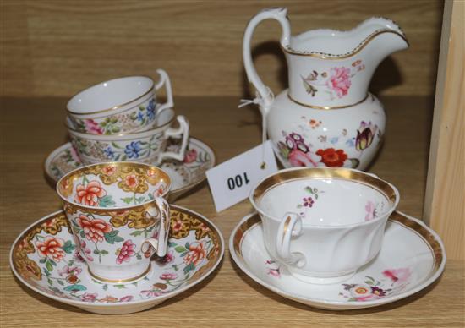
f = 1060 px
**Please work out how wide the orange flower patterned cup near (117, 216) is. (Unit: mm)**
78 mm

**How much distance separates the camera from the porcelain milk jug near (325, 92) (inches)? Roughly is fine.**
31 in

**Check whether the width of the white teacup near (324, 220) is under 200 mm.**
Yes

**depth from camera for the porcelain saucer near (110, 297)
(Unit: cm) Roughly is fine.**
70 cm

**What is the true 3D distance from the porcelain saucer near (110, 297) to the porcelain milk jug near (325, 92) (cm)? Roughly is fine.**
23 cm

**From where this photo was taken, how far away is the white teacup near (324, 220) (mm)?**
758 mm

